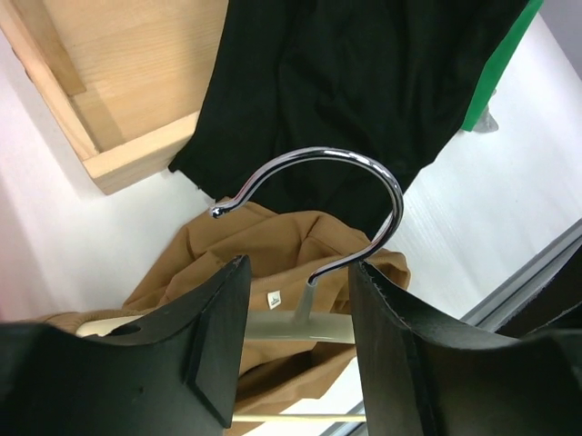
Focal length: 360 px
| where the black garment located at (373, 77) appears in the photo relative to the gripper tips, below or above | Above |
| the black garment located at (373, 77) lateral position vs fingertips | Right 0.074 m |
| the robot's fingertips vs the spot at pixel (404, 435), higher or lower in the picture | Higher |
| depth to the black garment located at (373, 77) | 0.354 m |
